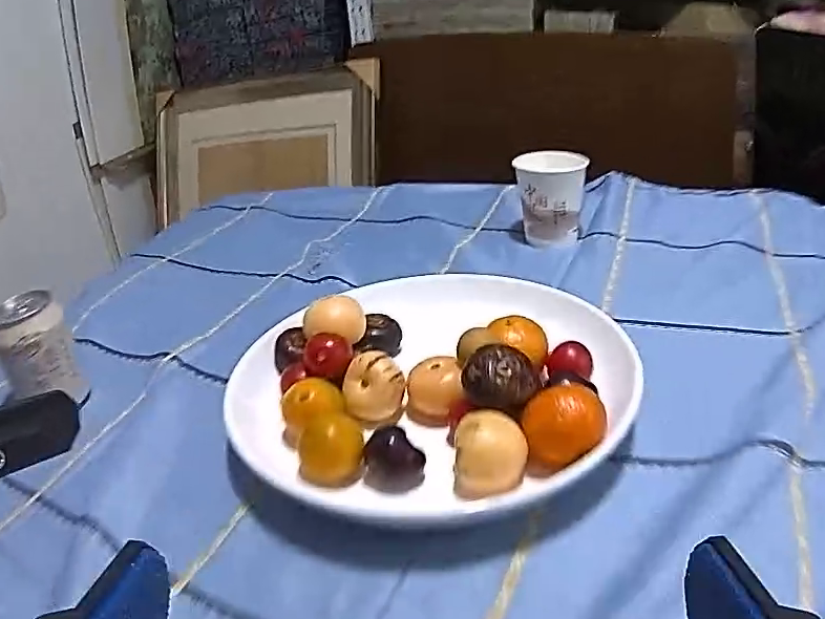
Operator: What's the range from the camera to the dark fruit seen at (498, 375)?
Robot: 34.7 centimeters.
Operator: How about the dark fruit seen at (498, 375), does it exceed 8 centimeters across? Answer yes or no.
Robot: No.
Operator: the tan-brown round fruit seen at (491, 451) or the plate seen at (434, 308) nearer to camera
Robot: The tan-brown round fruit.
